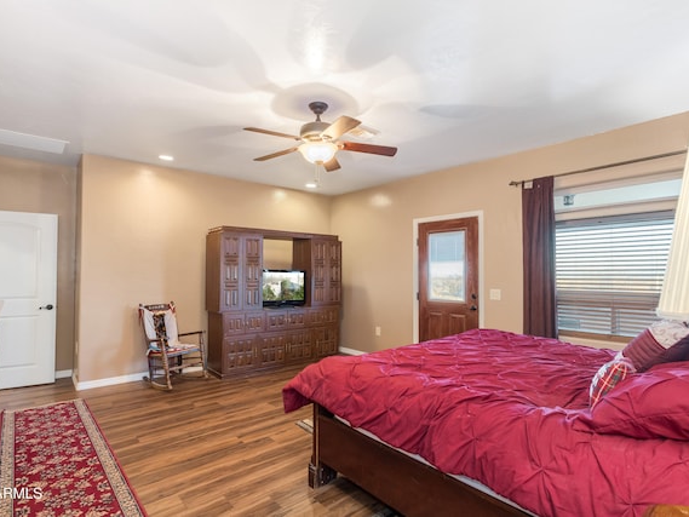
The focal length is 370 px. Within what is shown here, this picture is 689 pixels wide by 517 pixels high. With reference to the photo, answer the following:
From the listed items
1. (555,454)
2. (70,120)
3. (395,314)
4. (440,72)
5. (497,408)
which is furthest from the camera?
(395,314)

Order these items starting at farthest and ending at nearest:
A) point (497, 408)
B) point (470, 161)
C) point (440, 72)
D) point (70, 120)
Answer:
point (470, 161), point (70, 120), point (440, 72), point (497, 408)

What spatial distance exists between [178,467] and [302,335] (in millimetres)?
2958

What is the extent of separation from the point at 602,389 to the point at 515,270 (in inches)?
106

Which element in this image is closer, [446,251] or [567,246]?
[567,246]

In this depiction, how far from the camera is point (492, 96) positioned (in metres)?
2.87

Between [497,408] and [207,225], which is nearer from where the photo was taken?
[497,408]

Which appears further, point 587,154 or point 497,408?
point 587,154

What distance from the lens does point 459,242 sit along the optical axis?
187 inches

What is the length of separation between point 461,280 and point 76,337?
479 centimetres

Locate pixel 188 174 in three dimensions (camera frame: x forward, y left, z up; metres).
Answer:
(5.10, 2.13, 1.14)

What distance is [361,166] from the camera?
4763 millimetres

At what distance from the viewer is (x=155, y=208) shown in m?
4.84

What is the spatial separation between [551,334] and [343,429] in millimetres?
2619

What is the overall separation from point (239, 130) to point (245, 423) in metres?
2.73

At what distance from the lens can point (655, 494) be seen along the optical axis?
1143 mm

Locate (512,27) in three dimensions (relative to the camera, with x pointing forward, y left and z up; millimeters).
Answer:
(2084, -934, 1284)

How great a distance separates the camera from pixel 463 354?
8.71 ft

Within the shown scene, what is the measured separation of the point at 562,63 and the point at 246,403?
13.0ft

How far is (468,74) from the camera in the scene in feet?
8.42

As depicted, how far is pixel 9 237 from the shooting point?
4372mm

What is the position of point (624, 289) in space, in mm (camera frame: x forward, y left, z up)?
(3528, -2624, -295)

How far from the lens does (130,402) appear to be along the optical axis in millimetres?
3886
